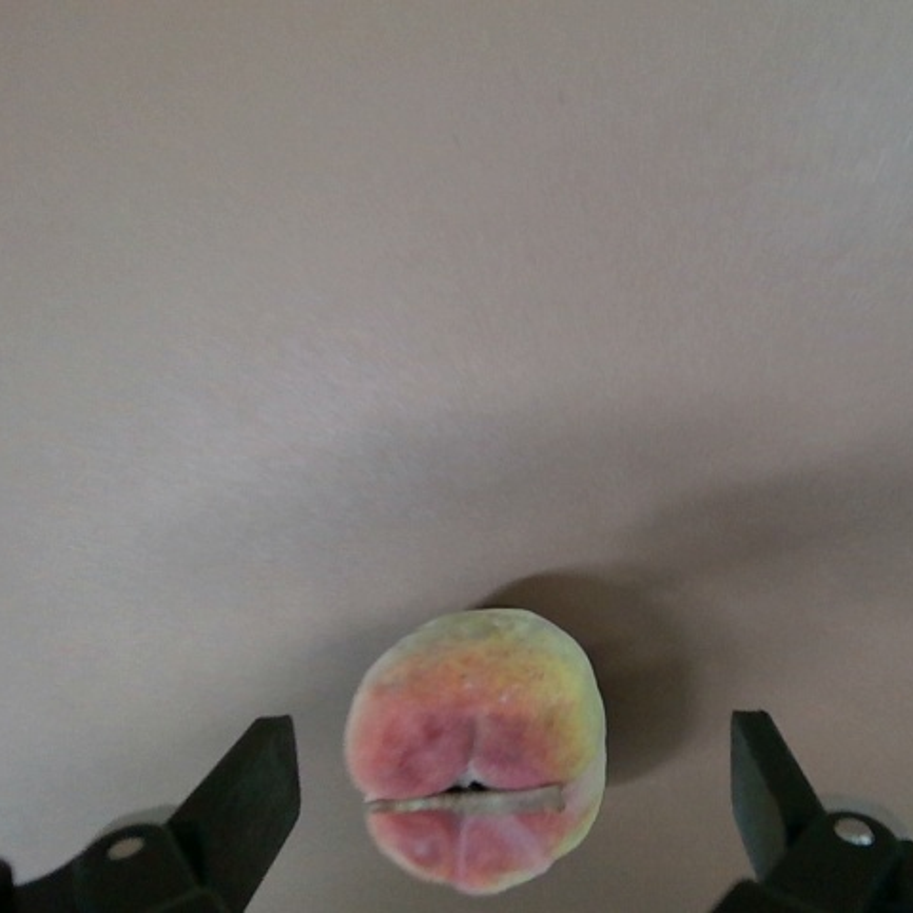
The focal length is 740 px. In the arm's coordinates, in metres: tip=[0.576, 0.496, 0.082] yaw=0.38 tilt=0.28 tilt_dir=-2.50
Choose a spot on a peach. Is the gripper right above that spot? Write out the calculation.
Peach: at (474, 750)
Going straight down, the gripper lands at: (592, 600)
Offset right in the picture ≈ -0.019 m
Offset up in the picture ≈ -0.021 m
Picture right, in the arm's axes = (cos(yaw), sin(yaw)) = (cos(0.38), sin(0.38)) = (0.929, 0.371)
Picture up, in the arm's axes = (-sin(yaw), cos(yaw)) = (-0.371, 0.929)
Move = offset right × picture right + offset up × picture up = -0.019 × (0.929, 0.371) + (-0.021) × (-0.371, 0.929) = (-0.010, -0.027) m
Target = tip + move = (0.576, 0.496) + (-0.010, -0.027) = (0.566, 0.469) m
Length of the move = √((-0.010)² + (-0.027)²) = 0.029 m
Lined up (within 0.02 m)? 0.029 ≥ 0.02, so no
